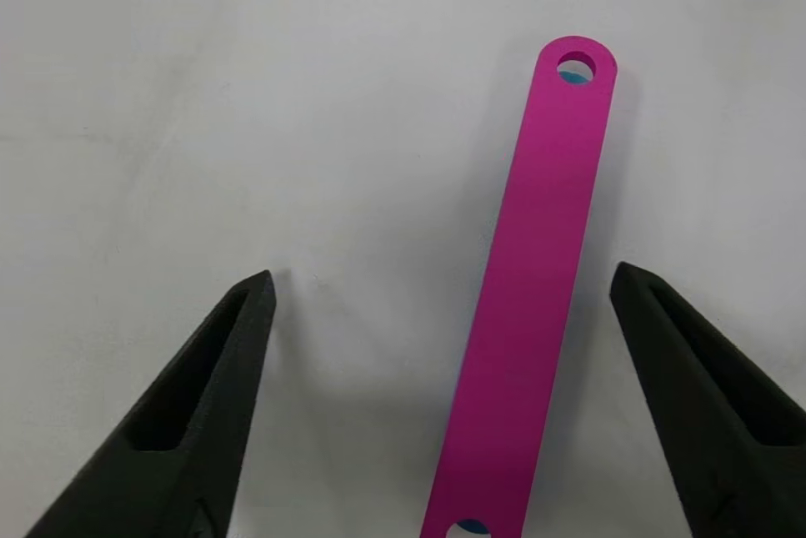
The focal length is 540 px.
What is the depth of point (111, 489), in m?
0.072
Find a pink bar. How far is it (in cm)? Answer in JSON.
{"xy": [484, 476], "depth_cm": 11.2}
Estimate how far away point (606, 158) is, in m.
0.141
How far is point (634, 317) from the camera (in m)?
0.114
